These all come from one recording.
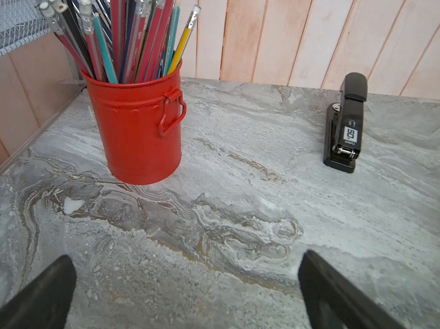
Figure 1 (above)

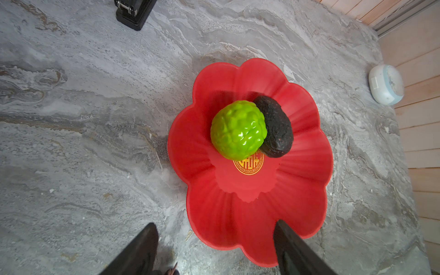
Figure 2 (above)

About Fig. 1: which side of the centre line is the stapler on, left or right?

right

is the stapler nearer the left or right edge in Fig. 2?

left

